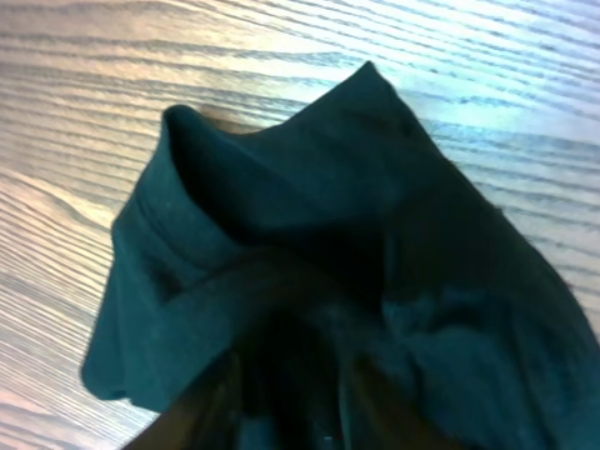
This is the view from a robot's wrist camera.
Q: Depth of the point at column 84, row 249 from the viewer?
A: 25.1 centimetres
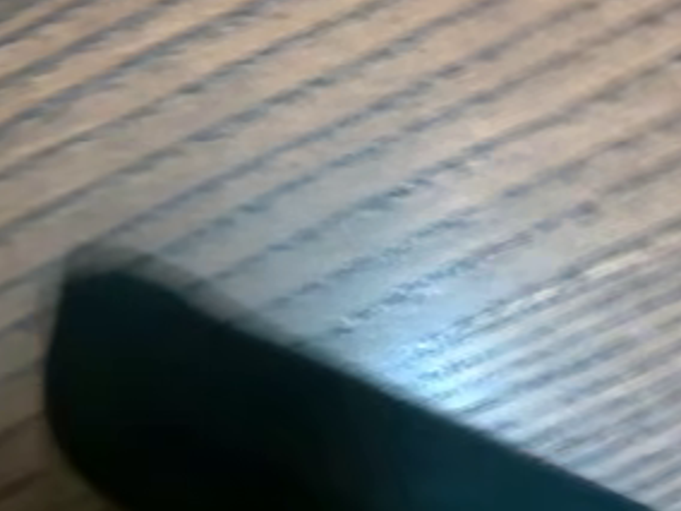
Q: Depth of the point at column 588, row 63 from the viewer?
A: 12.4 centimetres
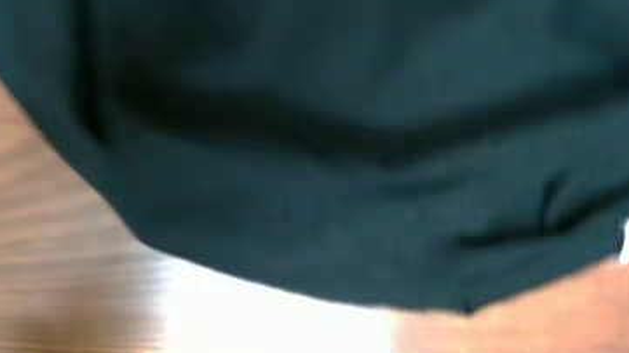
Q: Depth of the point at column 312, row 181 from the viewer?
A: 26.9 centimetres
